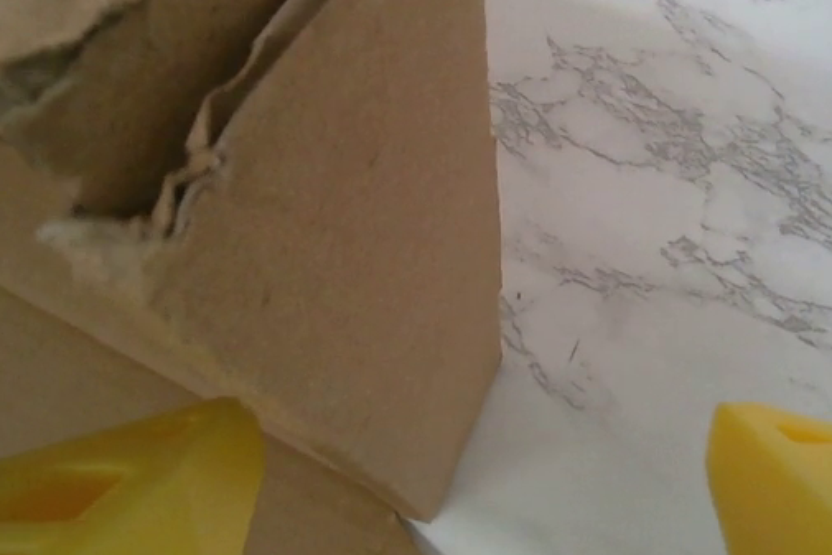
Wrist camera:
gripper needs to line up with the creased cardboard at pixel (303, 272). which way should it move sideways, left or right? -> left
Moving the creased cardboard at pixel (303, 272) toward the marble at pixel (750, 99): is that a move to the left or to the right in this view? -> right
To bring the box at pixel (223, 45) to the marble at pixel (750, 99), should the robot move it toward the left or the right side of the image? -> right
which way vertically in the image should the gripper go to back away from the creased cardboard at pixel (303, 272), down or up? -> down
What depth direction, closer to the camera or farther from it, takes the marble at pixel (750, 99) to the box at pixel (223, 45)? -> closer
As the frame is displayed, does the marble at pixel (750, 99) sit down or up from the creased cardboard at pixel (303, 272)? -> up
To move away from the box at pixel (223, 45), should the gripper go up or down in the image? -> down
